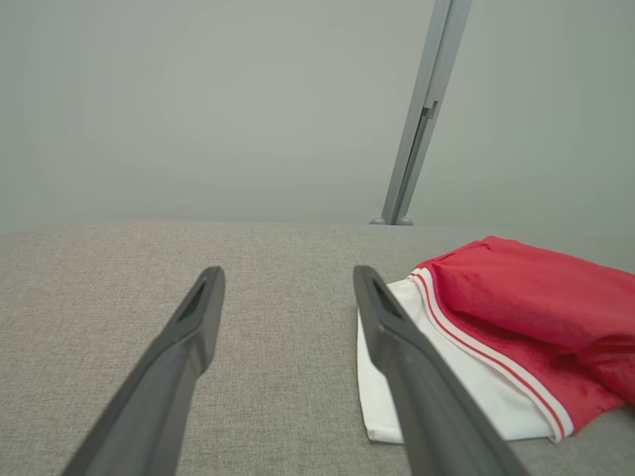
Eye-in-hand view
For the log: distance between the spot at (504, 123) and the garment at (536, 330)? Reply in plain English.

The distance from the spot at (504, 123) to the garment at (536, 330) is 0.626 meters.

I want to know how far the spot at (325, 182) is from the spot at (561, 398). Reply in plain English.

The actual distance between the spot at (325, 182) and the spot at (561, 398) is close to 0.579 meters.

How much is the distance from the spot at (2, 119) to the spot at (56, 252)? Reply in plain English.

The Euclidean distance from the spot at (2, 119) to the spot at (56, 252) measures 0.452 meters.

Quick one: depth of the spot at (2, 119)? Reply in plain English.

The photo places the spot at (2, 119) at a depth of 0.561 meters.

I'd like the distance from the camera to the spot at (558, 383). Reply in plain English.

The camera depth at the spot at (558, 383) is 0.231 meters.

Order the garment at (536, 330) and the spot at (504, 123) by distance to the camera: which is closest? Reply in plain English.

Between the garment at (536, 330) and the spot at (504, 123), the lens is nearest to the garment at (536, 330).

